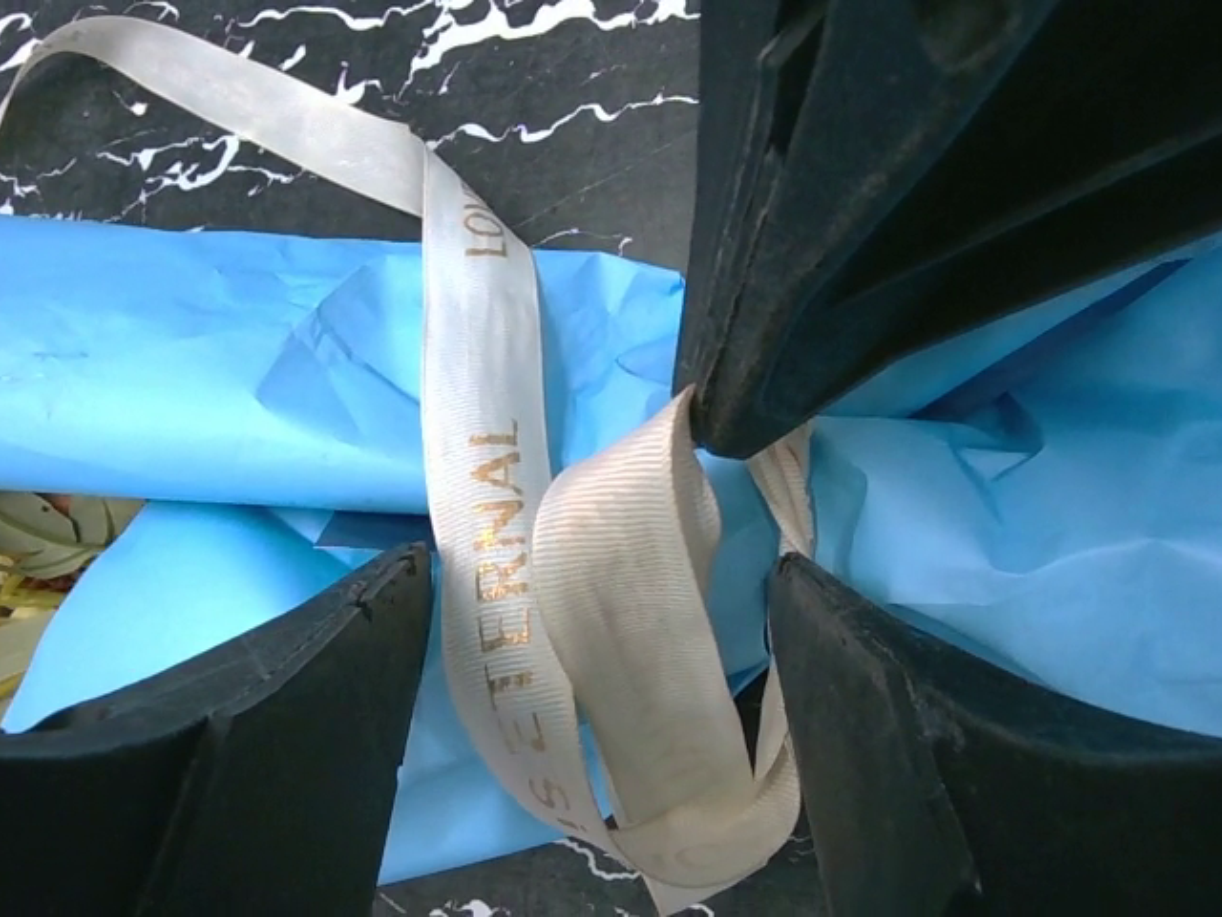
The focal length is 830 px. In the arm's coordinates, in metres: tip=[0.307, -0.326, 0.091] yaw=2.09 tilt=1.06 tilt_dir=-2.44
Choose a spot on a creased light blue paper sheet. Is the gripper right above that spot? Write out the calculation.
Creased light blue paper sheet: at (1150, 526)
Going straight down, the gripper lands at: (596, 565)
Offset right in the picture ≈ 0.087 m
Offset up in the picture ≈ 0.005 m
Picture right, in the arm's axes = (cos(yaw), sin(yaw)) = (cos(2.09), sin(2.09)) = (-0.496, 0.868)
Picture up, in the arm's axes = (-sin(yaw), cos(yaw)) = (-0.868, -0.496)
Move = offset right × picture right + offset up × picture up = 0.087 × (-0.496, 0.868) + 0.005 × (-0.868, -0.496) = (-0.047, 0.073) m
Goal = tip + move = (0.307, -0.326) + (-0.047, 0.073) = (0.260, -0.253) m
Distance to move = √((-0.047)² + 0.073²) = 0.087 m
Lined up (within 0.02 m)? 0.087 ≥ 0.02, so no
